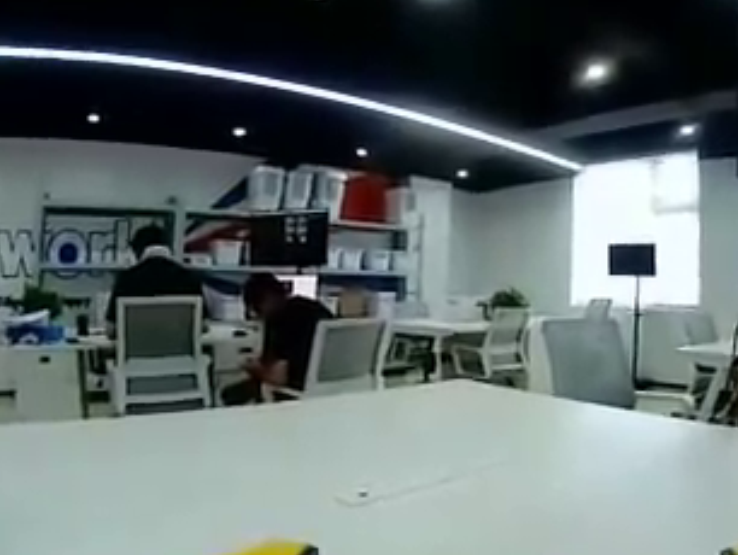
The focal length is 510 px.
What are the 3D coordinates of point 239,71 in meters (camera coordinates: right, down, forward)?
(-1.050, -1.514, 3.535)

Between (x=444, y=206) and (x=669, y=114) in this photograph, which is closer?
(x=669, y=114)

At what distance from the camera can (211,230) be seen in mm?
5324

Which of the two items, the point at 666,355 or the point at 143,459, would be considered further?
the point at 666,355

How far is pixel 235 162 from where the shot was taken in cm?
567.2

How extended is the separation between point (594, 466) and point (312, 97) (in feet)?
15.678

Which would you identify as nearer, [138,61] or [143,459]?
[143,459]

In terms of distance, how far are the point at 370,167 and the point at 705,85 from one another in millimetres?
4047

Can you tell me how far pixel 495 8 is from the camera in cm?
296.2

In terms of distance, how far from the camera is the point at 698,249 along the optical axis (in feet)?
14.772

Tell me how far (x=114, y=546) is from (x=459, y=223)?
22.265 feet

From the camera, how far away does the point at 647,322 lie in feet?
16.390

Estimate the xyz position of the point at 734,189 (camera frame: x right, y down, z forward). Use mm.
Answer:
(3658, -993, 4170)

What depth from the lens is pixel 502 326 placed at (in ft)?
12.981

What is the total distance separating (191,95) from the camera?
4.580 meters

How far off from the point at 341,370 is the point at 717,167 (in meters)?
4.525

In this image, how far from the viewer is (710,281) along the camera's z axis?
435.5 cm

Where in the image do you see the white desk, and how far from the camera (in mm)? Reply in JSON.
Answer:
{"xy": [223, 507], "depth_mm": 582}
